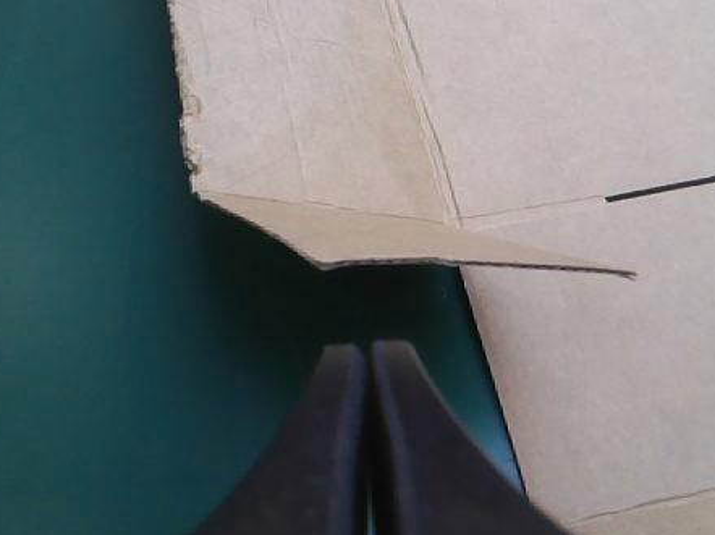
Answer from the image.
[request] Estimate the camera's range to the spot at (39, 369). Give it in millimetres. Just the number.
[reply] 261
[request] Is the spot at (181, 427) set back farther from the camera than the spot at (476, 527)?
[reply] yes
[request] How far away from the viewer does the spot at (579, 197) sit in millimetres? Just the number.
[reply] 287
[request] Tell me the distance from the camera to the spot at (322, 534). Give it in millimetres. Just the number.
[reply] 73
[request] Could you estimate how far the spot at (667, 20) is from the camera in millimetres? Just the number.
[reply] 323
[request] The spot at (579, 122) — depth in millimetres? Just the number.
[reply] 301
